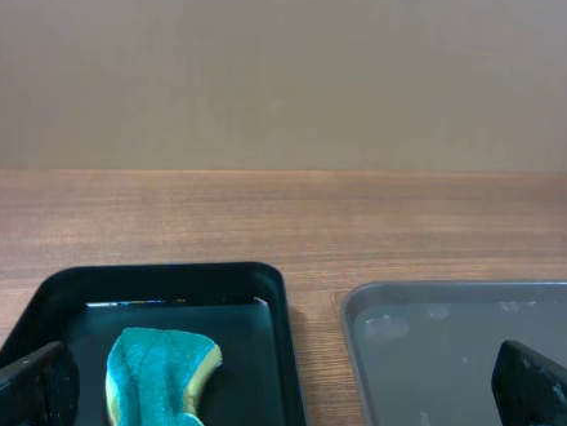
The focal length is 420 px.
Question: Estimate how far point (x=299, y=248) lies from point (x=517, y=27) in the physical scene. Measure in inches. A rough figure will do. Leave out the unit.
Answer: 16

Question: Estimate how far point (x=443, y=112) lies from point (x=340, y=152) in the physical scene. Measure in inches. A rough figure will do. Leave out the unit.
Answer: 6

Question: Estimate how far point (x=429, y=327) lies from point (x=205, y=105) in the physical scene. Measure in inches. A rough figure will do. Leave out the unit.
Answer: 16

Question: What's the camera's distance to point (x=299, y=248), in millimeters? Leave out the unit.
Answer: 447

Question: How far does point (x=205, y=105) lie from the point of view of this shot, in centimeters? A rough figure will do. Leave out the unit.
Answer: 56

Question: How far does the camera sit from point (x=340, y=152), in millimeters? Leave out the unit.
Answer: 616

